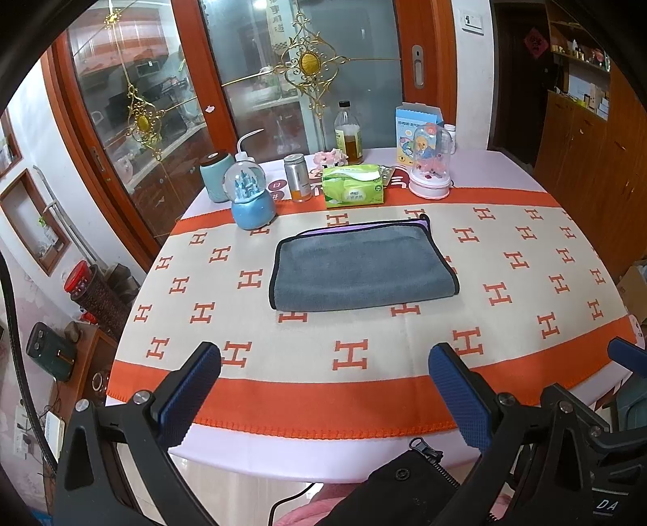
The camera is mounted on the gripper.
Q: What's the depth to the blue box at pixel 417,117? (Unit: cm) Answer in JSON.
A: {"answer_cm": 53.7}
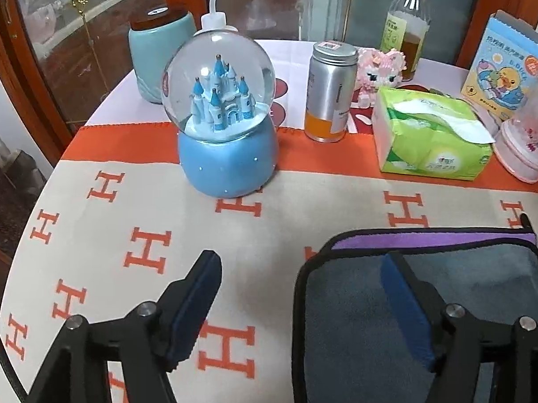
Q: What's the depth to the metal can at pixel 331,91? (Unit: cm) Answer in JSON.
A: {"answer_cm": 27.8}
